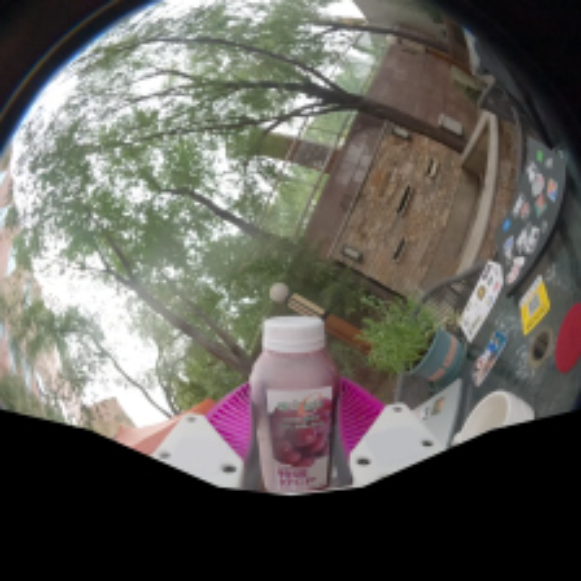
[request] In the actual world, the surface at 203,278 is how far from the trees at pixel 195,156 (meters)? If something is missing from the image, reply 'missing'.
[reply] 2.13 m
